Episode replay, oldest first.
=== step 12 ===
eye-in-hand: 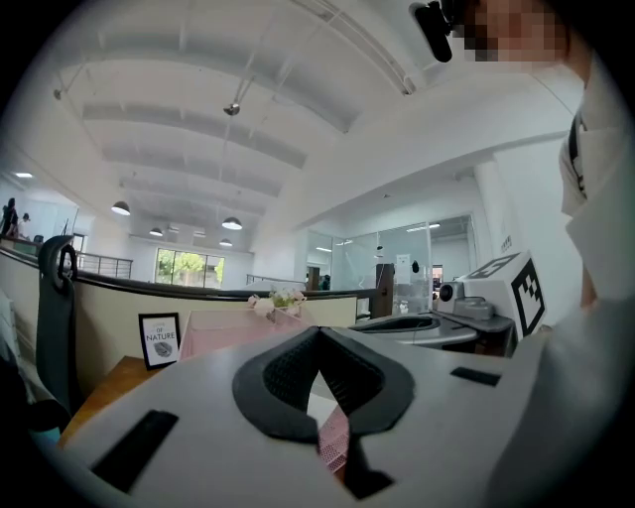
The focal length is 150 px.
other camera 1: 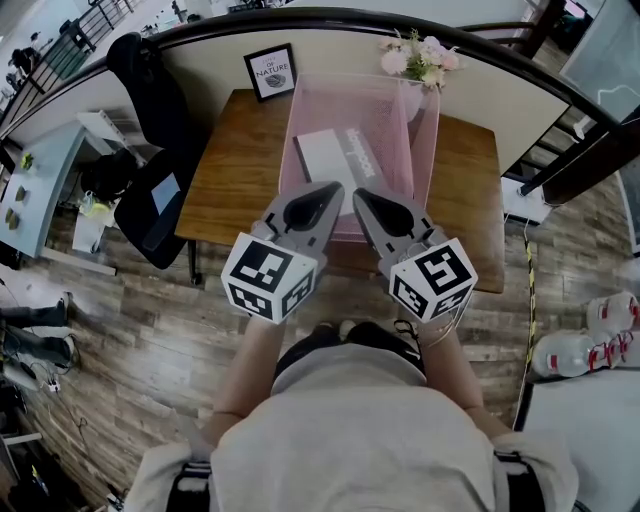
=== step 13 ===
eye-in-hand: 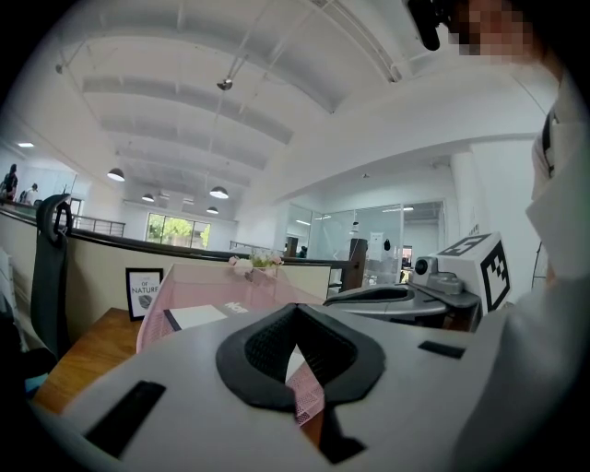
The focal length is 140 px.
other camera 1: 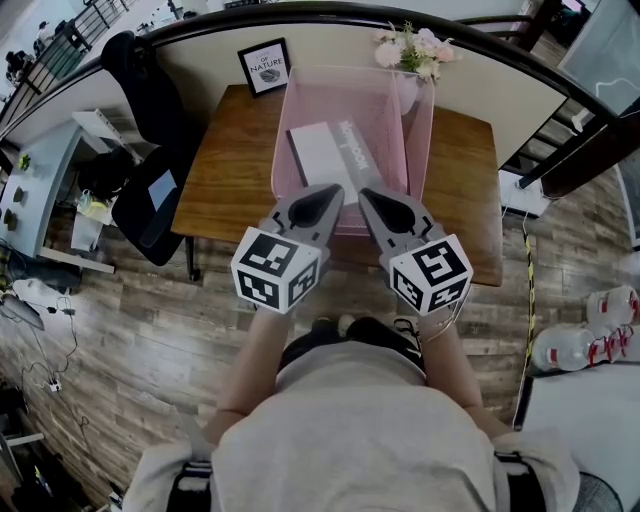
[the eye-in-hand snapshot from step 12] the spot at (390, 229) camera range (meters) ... 3.44
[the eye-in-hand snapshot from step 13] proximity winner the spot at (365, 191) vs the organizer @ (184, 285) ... organizer @ (184, 285)
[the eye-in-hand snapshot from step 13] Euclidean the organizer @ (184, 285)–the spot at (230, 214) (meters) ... 6.11
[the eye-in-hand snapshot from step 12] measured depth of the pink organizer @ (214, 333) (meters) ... 0.29
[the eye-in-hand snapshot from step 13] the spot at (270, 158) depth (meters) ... 3.90
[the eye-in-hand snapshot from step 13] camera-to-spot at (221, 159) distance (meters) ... 3.75
